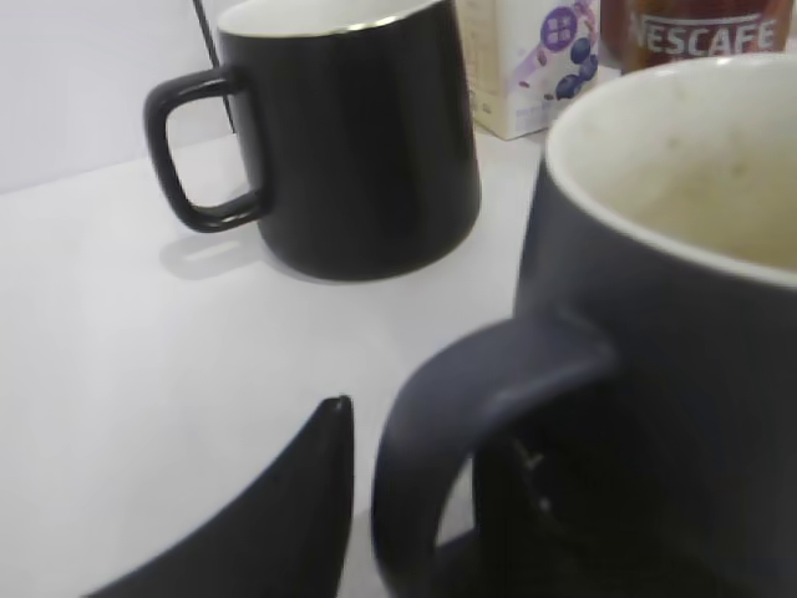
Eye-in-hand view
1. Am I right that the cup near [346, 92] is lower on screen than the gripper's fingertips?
no
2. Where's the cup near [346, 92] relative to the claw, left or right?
left
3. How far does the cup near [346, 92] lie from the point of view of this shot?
0.185 m
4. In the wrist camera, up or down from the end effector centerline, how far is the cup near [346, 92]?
0.058 m up
